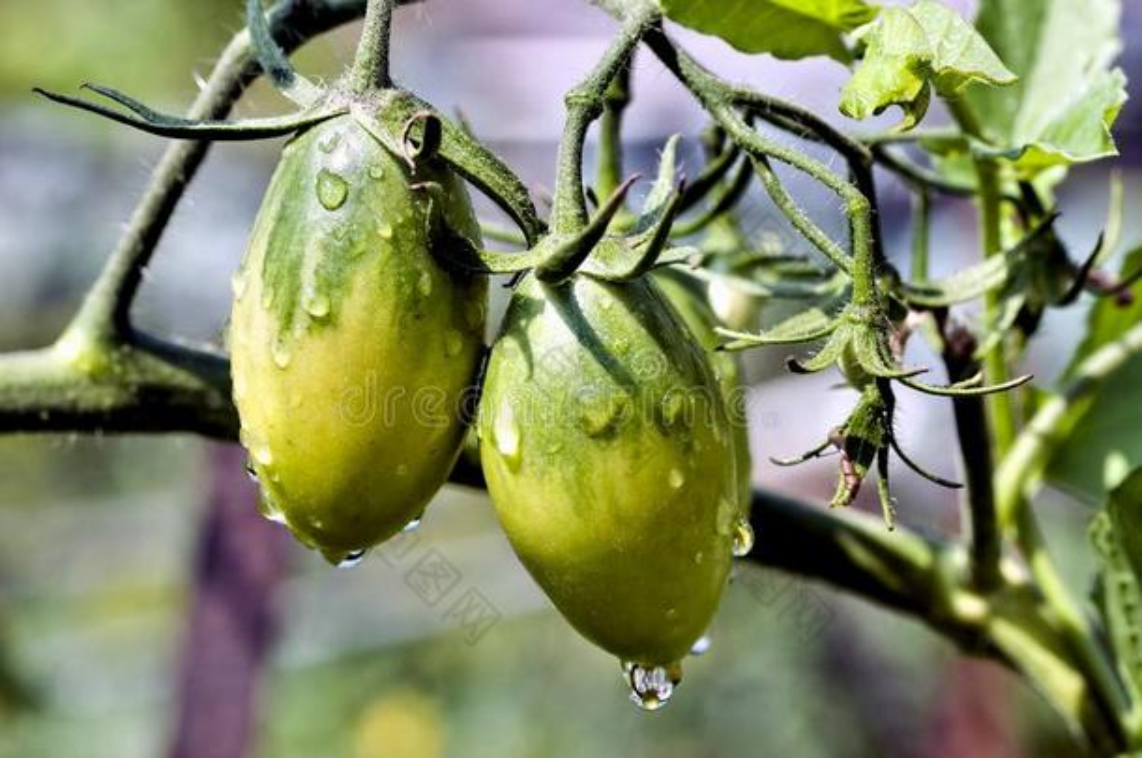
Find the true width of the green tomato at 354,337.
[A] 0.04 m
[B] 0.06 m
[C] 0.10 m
[A] 0.04 m
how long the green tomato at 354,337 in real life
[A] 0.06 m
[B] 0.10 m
[A] 0.06 m
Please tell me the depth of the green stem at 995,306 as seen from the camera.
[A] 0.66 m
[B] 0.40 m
[B] 0.40 m
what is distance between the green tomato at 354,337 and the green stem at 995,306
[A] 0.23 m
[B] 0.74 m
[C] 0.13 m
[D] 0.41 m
[C] 0.13 m
